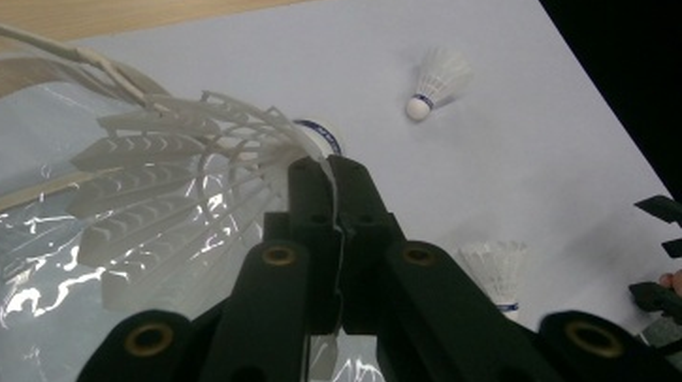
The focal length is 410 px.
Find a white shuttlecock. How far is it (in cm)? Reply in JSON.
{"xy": [445, 74], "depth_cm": 45.4}
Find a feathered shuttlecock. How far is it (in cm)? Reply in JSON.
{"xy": [492, 260], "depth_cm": 38.7}
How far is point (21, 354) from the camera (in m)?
0.303
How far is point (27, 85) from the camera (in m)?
0.248
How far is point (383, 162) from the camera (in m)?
0.442
